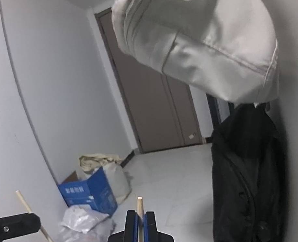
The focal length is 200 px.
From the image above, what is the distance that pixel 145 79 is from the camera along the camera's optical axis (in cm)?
239.6

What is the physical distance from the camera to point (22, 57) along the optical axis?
1.251m

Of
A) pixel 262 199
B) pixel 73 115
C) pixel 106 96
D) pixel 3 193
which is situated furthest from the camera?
pixel 106 96

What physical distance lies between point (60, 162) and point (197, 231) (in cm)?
109.5

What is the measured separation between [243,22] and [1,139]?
1.269 meters

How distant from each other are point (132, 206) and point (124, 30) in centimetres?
144.0

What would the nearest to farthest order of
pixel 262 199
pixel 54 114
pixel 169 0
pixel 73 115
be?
pixel 169 0
pixel 262 199
pixel 54 114
pixel 73 115

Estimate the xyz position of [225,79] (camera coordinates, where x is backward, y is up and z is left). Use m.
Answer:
(-0.231, 0.054, -0.093)

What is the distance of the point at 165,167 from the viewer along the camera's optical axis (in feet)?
6.576

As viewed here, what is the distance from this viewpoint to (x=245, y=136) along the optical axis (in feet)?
1.034

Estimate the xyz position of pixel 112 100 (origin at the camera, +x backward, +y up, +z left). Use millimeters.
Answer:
(-2415, 251, 442)

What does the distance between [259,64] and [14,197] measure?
4.218 feet

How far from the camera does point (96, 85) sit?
2.164 meters

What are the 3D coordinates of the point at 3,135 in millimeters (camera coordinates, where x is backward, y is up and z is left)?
(-990, -39, 880)

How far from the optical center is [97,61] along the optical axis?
2.312 meters

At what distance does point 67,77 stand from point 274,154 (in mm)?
1797

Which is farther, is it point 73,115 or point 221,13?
point 73,115

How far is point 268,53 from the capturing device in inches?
7.12

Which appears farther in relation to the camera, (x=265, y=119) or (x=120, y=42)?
(x=265, y=119)

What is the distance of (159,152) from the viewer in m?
2.482

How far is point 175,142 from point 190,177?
2.881ft

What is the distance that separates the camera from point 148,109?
2.489 metres
